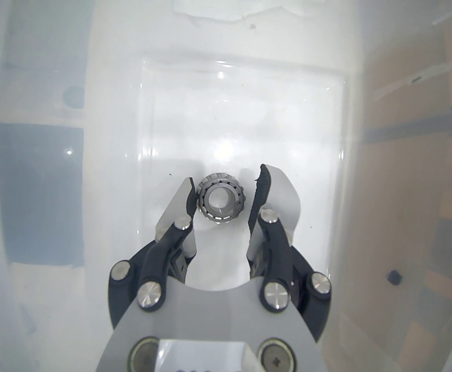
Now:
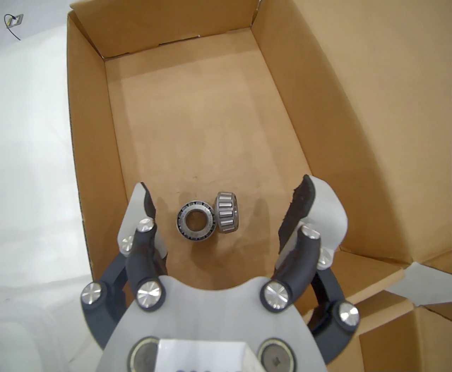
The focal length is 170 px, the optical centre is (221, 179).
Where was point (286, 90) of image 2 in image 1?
out of view
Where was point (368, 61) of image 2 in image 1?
out of view
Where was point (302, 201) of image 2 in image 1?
on the gripper
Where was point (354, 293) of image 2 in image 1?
out of view
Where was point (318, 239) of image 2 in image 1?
on the gripper
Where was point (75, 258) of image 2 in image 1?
[299, 39]
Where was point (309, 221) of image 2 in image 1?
moved
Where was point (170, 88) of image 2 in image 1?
out of view
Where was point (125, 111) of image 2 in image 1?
out of view
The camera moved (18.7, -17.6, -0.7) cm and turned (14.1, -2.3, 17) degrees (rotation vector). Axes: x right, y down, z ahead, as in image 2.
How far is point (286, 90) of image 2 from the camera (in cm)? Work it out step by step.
In image 1: out of view, so can't triangulate
Estimated depth ~ 18.6 cm
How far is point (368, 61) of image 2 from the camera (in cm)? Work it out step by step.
In image 1: out of view, so can't triangulate
Estimated depth ~ 12.8 cm
